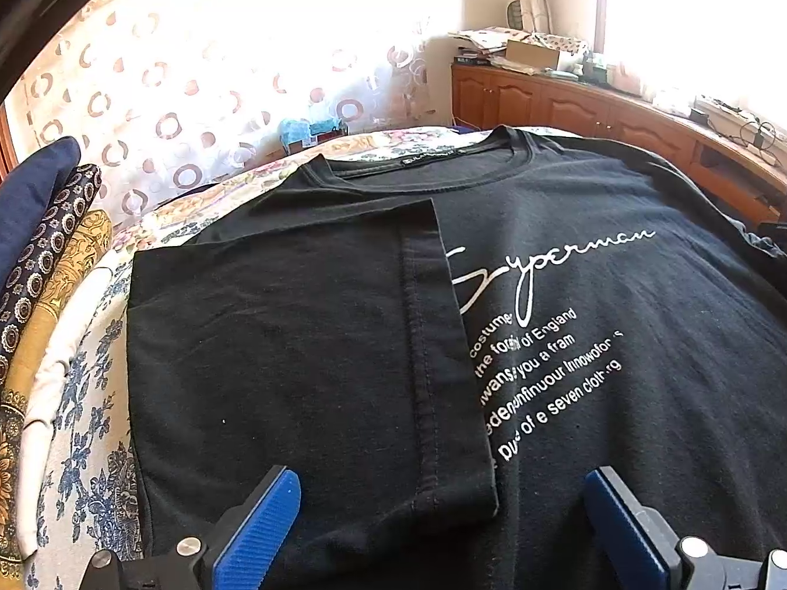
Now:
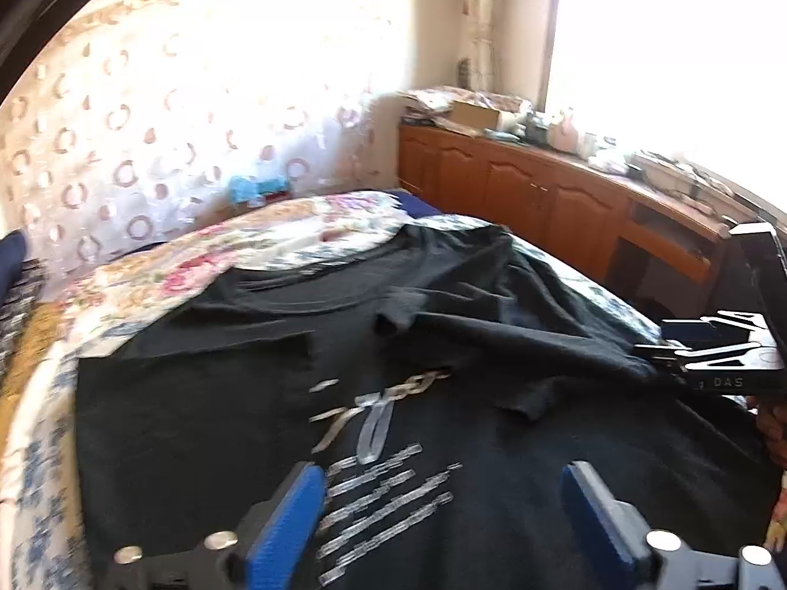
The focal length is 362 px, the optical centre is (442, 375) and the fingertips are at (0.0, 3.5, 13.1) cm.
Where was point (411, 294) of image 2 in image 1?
[532, 178]
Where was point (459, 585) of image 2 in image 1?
[646, 463]
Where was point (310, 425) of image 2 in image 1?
[452, 287]
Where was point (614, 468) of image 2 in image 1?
[753, 358]
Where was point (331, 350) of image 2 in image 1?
[453, 223]
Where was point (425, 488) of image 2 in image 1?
[589, 356]
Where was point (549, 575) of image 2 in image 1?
[725, 456]
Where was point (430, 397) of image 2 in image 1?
[575, 267]
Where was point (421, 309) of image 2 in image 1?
[549, 189]
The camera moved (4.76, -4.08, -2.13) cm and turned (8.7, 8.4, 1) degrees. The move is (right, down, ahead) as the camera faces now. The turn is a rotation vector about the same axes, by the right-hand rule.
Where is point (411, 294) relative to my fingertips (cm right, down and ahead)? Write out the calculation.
In image 1: (532, 178)
Lens distortion: too large to triangulate
Depth: about 24.8 cm
Right of the camera: about -2.2 cm
Down from the camera: about -5.7 cm
From the fingertips = (right, down, depth) - fingertips = (-2.2, -5.7, 24.8) - (0.0, 3.5, 13.1) = (-2.2, -9.2, 11.7) cm
Would closing now pinch that exact spot? no
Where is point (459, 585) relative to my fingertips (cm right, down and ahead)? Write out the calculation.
In image 1: (646, 463)
Lens distortion: too large to triangulate
Depth: about 13.2 cm
Right of the camera: about 0.7 cm
Down from the camera: about 8.8 cm
From the fingertips = (right, down, depth) - fingertips = (0.7, 8.8, 13.2) - (0.0, 3.5, 13.1) = (0.7, 5.3, 0.1) cm
Would closing now pinch that exact spot? no
